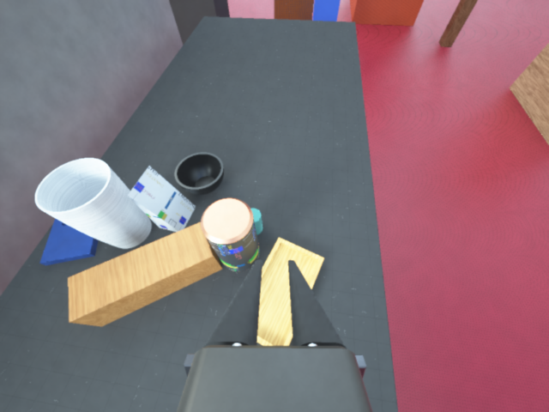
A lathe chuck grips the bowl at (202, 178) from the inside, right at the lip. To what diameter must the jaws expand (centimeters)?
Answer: 8.2 centimetres
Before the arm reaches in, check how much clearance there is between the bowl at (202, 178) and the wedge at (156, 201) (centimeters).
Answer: 1.0 centimetres
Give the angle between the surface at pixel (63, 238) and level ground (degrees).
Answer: 0 deg
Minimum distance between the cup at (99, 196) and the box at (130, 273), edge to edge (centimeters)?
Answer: 3.9 centimetres
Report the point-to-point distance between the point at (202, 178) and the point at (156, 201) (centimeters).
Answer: 12.1 centimetres
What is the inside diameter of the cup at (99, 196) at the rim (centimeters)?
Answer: 8.6 centimetres
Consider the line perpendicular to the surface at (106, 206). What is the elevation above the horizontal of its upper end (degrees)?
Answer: 1 deg
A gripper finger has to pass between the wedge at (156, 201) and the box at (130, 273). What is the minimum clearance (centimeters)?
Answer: 3.4 centimetres
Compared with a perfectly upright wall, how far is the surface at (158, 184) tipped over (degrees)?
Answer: 24 deg
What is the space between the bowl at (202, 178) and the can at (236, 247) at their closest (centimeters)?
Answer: 8.8 centimetres
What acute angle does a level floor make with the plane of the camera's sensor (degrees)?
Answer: 32 deg
